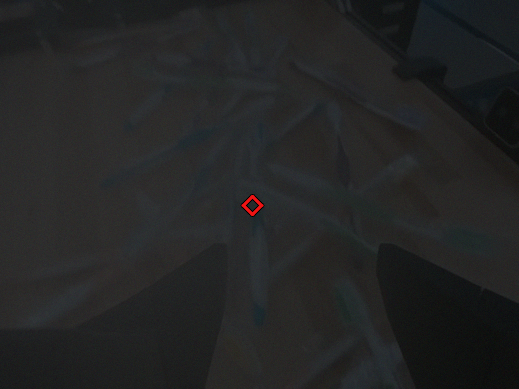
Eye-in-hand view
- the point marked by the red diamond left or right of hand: Left
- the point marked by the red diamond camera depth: 25.8 cm
